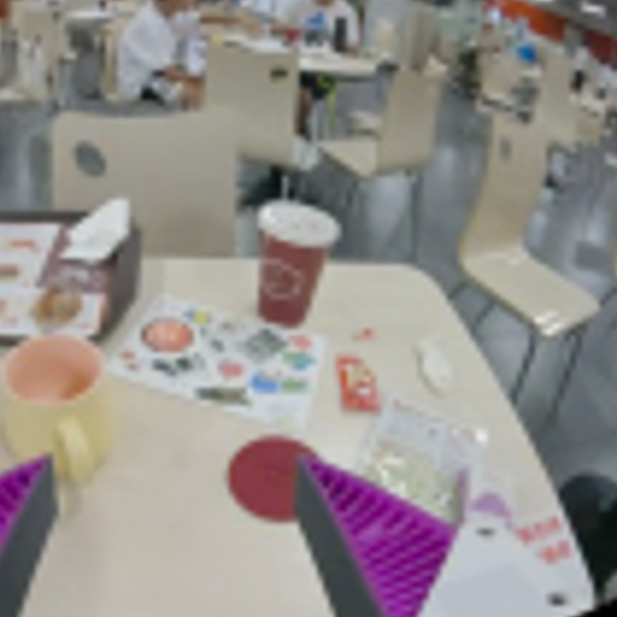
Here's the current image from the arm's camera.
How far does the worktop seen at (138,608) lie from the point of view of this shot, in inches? 12 in
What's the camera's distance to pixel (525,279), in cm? 151 cm
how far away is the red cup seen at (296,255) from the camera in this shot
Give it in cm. 55 cm
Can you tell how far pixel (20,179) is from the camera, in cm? 253 cm
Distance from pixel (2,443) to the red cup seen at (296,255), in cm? 35 cm
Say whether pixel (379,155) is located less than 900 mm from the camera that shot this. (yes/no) no
